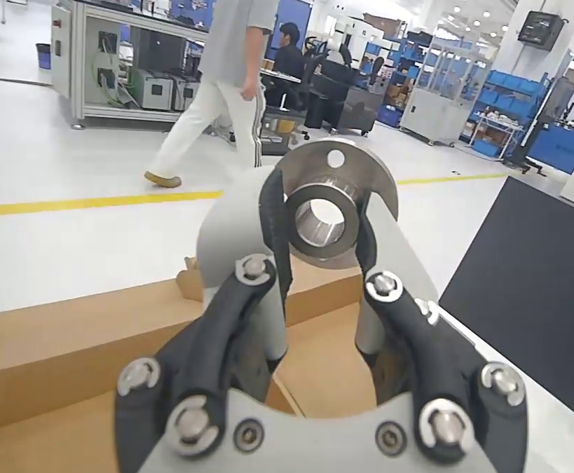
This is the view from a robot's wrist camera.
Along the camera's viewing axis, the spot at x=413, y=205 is three thousand one hundred nineteen millimetres out.
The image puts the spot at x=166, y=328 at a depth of four hundred forty-eight millimetres.
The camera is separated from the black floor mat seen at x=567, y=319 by nine hundred fifty-seven millimetres.
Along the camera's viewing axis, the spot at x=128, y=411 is seventy-three millimetres out.
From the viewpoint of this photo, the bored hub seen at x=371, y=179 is one hundred twenty-eight millimetres away.
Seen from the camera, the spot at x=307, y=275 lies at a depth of six hundred forty-one millimetres.
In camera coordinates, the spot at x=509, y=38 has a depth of four thousand nine hundred sixty-seven millimetres.
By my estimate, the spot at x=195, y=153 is two thousand seven hundred ninety-five millimetres from the camera.
